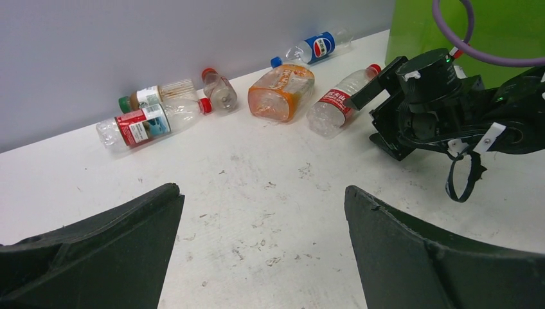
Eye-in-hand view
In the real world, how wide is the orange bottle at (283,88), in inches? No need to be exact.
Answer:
Approx. 6 inches
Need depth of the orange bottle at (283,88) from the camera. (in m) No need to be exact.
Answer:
Approx. 0.57 meters
